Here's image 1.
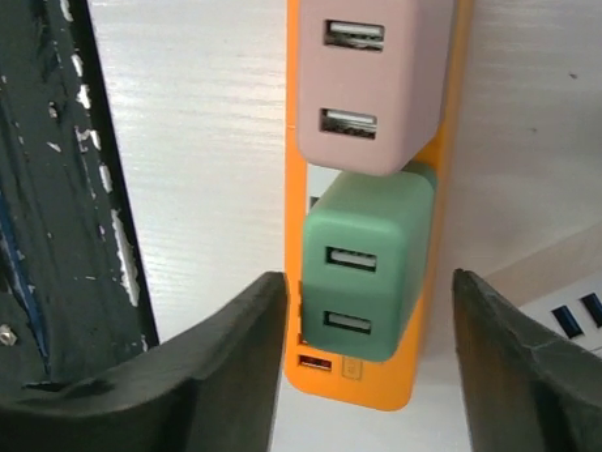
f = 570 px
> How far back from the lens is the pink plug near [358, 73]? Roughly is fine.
Around 0.11 m.
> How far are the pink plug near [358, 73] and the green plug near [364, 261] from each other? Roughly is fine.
I get 0.04 m.
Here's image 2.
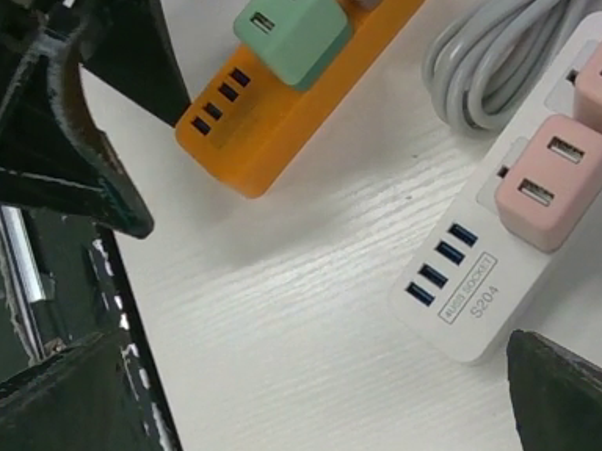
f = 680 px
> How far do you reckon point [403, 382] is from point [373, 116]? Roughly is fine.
Approximately 0.13 m.
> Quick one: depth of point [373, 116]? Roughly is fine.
Estimated at 0.35 m.
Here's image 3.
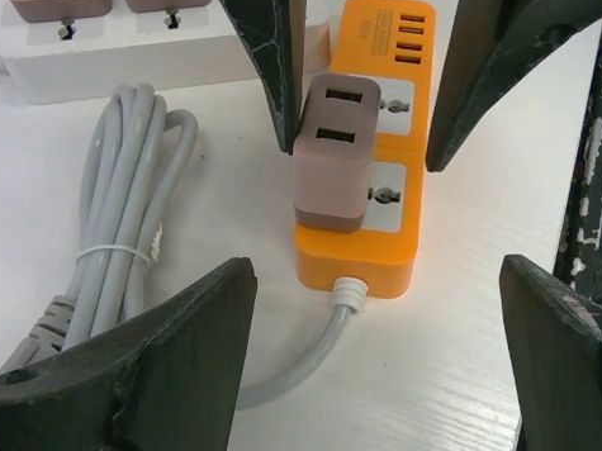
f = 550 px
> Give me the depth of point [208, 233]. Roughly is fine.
The camera is 0.25 m from point [208, 233].
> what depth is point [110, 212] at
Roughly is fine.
The camera is 0.22 m from point [110, 212].
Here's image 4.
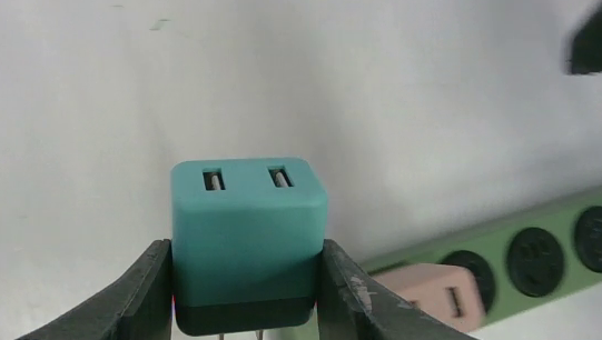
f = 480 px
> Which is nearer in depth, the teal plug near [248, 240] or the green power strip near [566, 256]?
That would be the teal plug.
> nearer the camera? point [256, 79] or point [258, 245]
Should be point [258, 245].
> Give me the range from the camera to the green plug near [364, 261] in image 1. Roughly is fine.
The camera is 0.13 m from the green plug near [364, 261] in image 1.
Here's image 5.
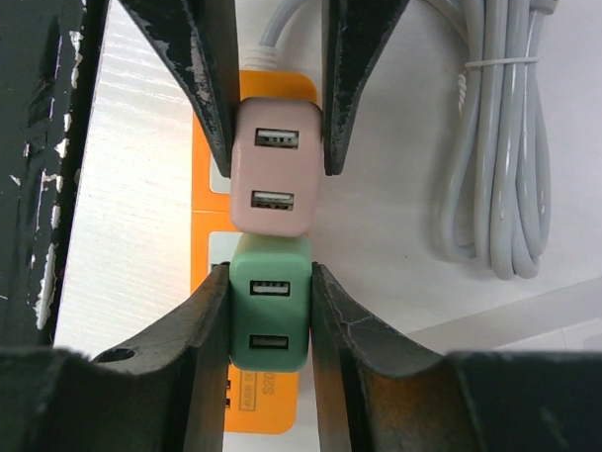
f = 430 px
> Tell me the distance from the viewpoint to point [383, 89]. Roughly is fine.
0.19 m.
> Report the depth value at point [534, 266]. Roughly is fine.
0.18 m from the camera.
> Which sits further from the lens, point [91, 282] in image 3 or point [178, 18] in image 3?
Point [178, 18] in image 3 is further.
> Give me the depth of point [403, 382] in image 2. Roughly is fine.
0.32 m, roughly.
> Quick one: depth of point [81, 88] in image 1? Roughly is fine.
I'd say 0.23 m.
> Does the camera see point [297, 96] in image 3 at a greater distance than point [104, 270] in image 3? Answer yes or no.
no
